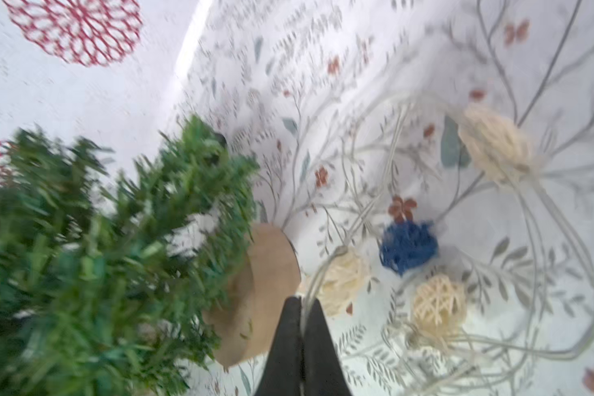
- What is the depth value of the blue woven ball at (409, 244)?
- Approximately 17 cm.
